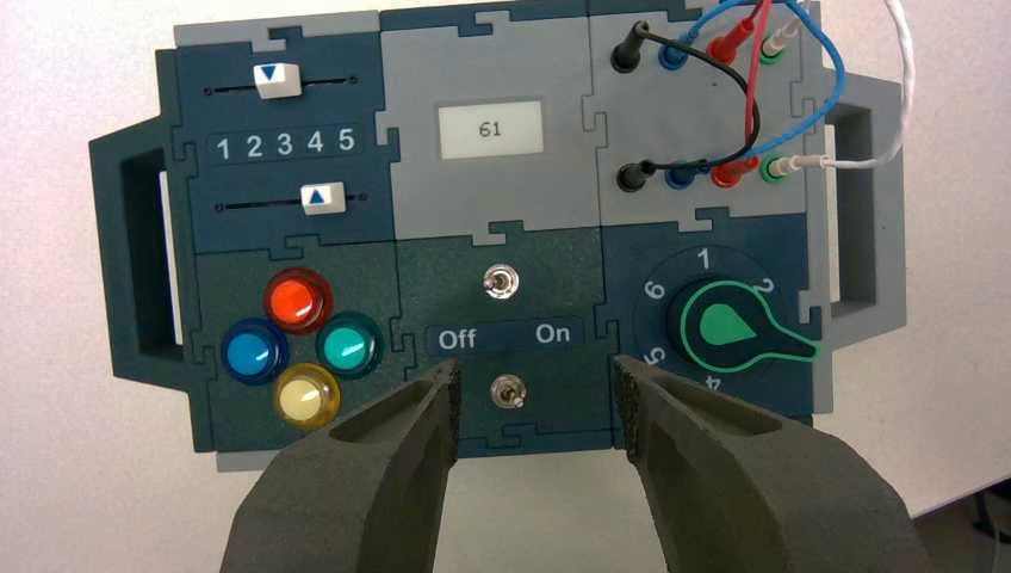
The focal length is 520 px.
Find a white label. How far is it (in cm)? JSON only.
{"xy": [492, 130], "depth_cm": 24.7}
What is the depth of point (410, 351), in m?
0.25
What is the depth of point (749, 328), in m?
0.23
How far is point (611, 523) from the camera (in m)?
0.34
